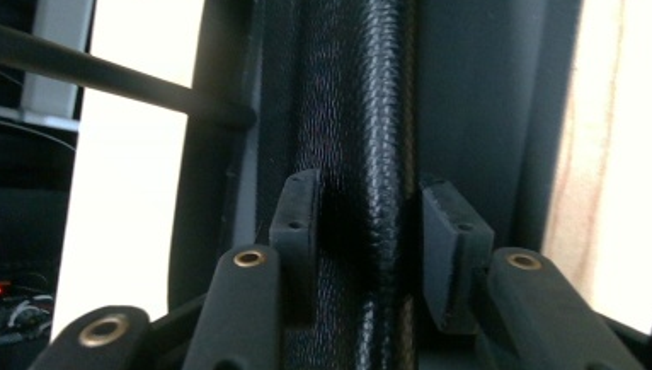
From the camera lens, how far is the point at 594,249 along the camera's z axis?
11.1cm

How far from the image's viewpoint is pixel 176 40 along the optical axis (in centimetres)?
25.4

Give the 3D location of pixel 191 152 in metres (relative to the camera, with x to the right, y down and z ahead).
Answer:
(-0.065, -0.016, 0.180)

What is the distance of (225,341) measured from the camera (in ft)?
0.168

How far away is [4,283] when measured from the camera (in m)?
1.387

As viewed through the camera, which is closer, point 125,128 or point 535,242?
point 535,242

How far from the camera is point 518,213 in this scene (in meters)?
0.122

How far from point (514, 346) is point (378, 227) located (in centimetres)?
4.6

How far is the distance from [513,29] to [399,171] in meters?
0.070

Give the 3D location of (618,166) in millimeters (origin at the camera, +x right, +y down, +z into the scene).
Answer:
(87, -6, 109)

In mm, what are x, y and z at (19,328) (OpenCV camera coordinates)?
(-1108, 517, 1340)

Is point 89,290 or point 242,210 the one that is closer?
point 242,210

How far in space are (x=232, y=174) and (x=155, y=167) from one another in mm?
91

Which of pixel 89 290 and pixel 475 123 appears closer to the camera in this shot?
pixel 475 123

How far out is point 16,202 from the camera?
3.832 ft

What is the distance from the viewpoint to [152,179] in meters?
0.258

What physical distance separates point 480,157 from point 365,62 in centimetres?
5.3

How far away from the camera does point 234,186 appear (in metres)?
0.198

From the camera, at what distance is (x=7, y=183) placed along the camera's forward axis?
1.170 meters

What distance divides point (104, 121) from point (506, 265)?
0.330m

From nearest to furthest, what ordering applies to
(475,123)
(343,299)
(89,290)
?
(343,299)
(475,123)
(89,290)

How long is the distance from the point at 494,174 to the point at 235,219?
13.0cm

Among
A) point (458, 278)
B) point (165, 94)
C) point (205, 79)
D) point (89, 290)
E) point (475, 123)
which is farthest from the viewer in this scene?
point (89, 290)
